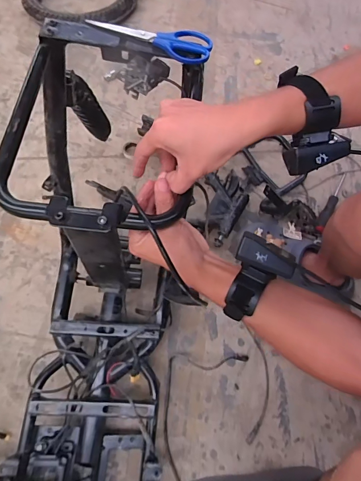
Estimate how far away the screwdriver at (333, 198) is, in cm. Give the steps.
Opposite edges: (346, 173), (315, 227)
Real span across the line of sight: about 15.2 cm
Apparent span = sqrt((346 - 315)^2 + (227 - 173)^2) = 62 px
Focal length: about 350 px
Depth = focal length * real span / apparent span = 350 * 15.2 / 62 = 85.8 cm
